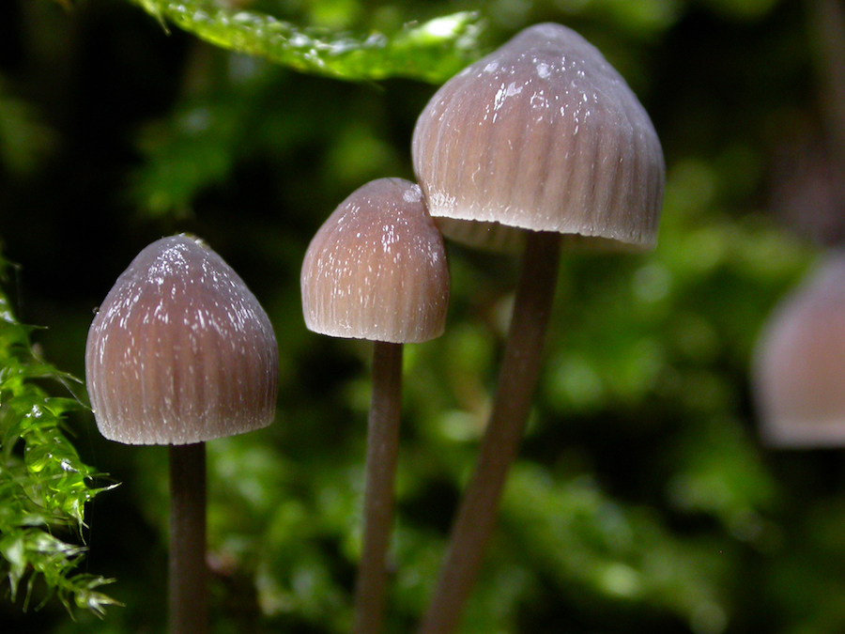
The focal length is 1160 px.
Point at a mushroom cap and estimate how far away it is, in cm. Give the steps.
Location: (540, 147)
Opposite edges: (414, 129), (664, 166)
Apparent span = √((664 − 414)² + (166 − 129)²) = 253 px
True span ≈ 1.3 cm
Distance from the camera = focal length × true span ÷ apparent span = 1160 × 1.3 ÷ 253 = 6.0 cm
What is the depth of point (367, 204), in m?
0.062
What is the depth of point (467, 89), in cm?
6.1
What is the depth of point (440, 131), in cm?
6.1
